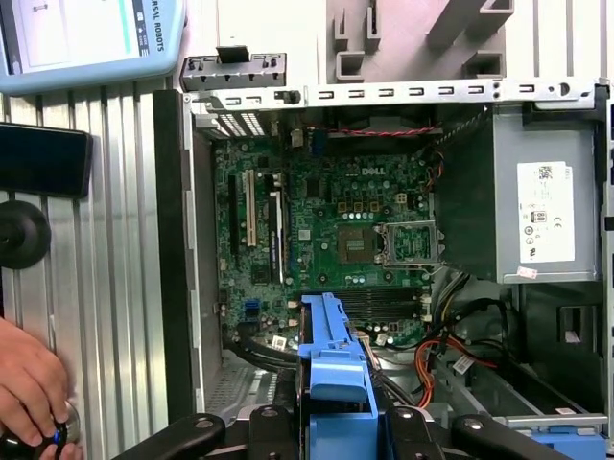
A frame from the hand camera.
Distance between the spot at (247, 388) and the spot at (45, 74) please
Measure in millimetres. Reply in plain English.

roughly 412 millimeters

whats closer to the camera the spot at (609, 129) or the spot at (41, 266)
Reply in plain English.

Going with the spot at (609, 129).

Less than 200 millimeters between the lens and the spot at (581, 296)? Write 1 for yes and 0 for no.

0

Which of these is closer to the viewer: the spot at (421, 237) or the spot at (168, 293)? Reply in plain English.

The spot at (168, 293) sits closer.

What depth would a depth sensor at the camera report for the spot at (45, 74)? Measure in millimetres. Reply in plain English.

It's 422 millimeters away.

